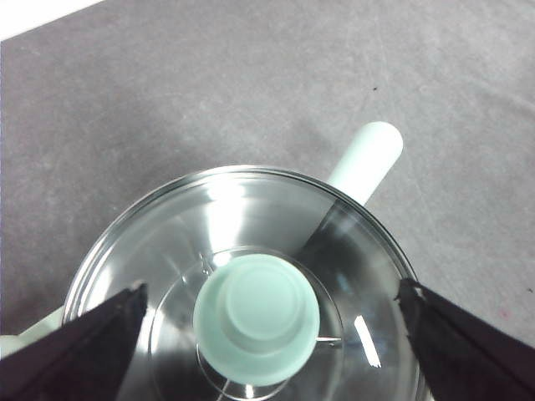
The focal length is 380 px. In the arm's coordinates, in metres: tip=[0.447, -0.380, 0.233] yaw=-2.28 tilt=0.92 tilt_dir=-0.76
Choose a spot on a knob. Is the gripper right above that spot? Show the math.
Knob: pixel (257, 317)
Where the gripper would land: (275, 298)
Offset right in the picture ≈ -0.006 m
Offset up in the picture ≈ -0.007 m
Picture right, in the arm's axes = (cos(yaw), sin(yaw)) = (cos(-2.28), sin(-2.28)) = (-0.651, -0.759)
Picture up, in the arm's axes = (-sin(yaw), cos(yaw)) = (0.759, -0.651)
Move = offset right × picture right + offset up × picture up = -0.006 × (-0.651, -0.759) + (-0.007) × (0.759, -0.651) = (-0.001, 0.009) m
New position = tip + move = (0.447, -0.380) + (-0.001, 0.009) = (0.446, -0.371) m
Length of the move = √((-0.001)² + 0.009²) = 0.009 m
Lined up (within 0.02 m)? 0.009 < 0.02, so yes
